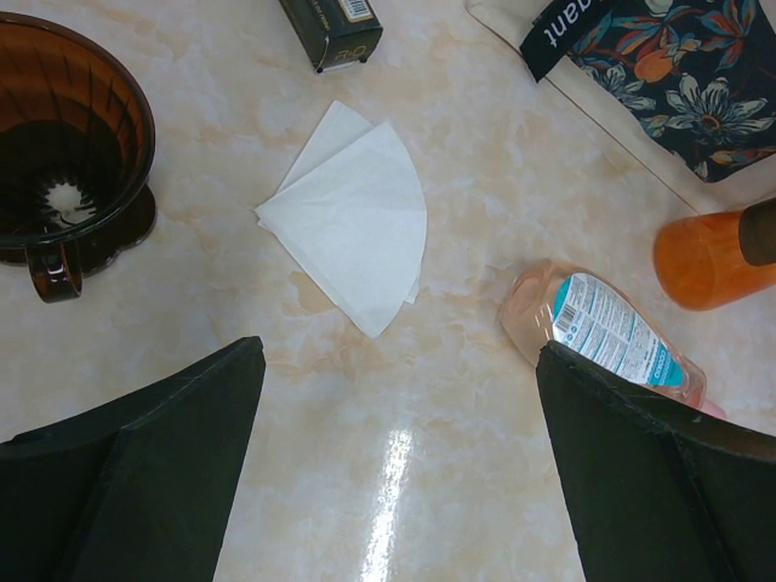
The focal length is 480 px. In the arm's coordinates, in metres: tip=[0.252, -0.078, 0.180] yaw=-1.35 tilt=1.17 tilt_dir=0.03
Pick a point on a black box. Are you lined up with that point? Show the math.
Black box: at (341, 30)
Where the gripper would land if lowered straight down: (294, 386)
Offset right in the image ≈ 0.008 m
Offset up in the image ≈ 0.229 m
Image right, in the arm's axes = (cos(yaw), sin(yaw)) = (cos(-1.35), sin(-1.35)) = (0.219, -0.976)
Image up, in the arm's axes = (-sin(yaw), cos(yaw)) = (0.976, 0.219)
Move = offset right * image right + offset up * image up = 0.008 * (0.219, -0.976) + 0.229 * (0.976, 0.219) = (0.225, 0.042) m
Target = tip + move = (0.252, -0.078) + (0.225, 0.042) = (0.477, -0.036) m
Distance to move = sqrt(0.225^2 + 0.042^2) = 0.229 m
Lined up (within 0.02 m)? 0.229 >= 0.02, so no
